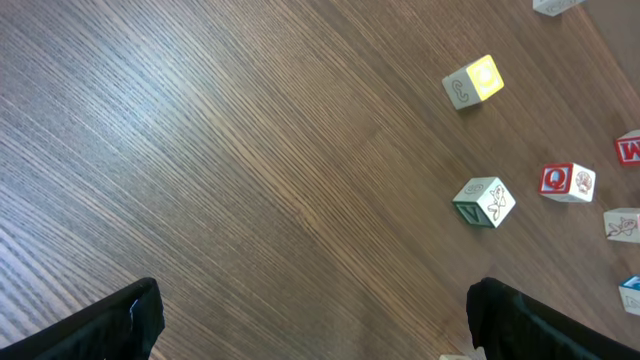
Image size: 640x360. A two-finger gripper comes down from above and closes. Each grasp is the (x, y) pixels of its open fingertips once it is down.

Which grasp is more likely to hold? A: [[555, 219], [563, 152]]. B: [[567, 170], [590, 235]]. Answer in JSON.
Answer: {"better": "A", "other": "finger_hits_object"}

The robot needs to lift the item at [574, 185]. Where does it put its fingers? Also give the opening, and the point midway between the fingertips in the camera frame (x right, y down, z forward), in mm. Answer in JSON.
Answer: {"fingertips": [[545, 148], [570, 214]], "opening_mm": 72, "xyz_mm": [234, 1, 316]}

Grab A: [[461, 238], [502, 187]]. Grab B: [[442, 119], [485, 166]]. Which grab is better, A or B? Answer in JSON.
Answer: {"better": "A", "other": "misses"}

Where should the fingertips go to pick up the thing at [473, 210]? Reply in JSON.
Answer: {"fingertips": [[454, 242], [483, 157]]}

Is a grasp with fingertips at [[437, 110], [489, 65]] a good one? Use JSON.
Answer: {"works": true}

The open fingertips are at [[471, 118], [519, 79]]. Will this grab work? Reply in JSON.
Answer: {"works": false, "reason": "slips"}

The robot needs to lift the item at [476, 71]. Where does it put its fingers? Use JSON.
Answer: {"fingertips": [[459, 60], [472, 113]]}

